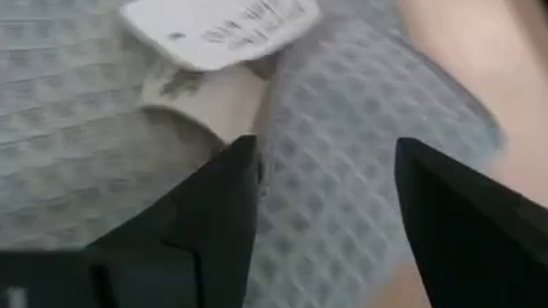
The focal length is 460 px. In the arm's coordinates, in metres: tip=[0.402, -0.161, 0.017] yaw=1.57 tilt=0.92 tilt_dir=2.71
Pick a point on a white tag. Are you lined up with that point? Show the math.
White tag: pixel (222, 10)
Going straight down, the gripper lands at: (290, 177)
Offset right in the image ≈ -0.020 m
Offset up in the image ≈ 0.050 m
Image right, in the arm's axes = (cos(yaw), sin(yaw)) = (cos(1.57), sin(1.57)) = (0.001, 1.000)
Image up, in the arm's axes = (-sin(yaw), cos(yaw)) = (-1.000, 0.001)
Move = offset right × image right + offset up × image up = -0.020 × (0.001, 1.000) + 0.050 × (-1.000, 0.001) = (-0.050, -0.020) m
Target = tip + move = (0.402, -0.161) + (-0.050, -0.020) = (0.352, -0.181) m
Distance to move = √((-0.050)² + (-0.020)²) = 0.054 m
Lined up (within 0.02 m)? 0.054 ≥ 0.02, so no
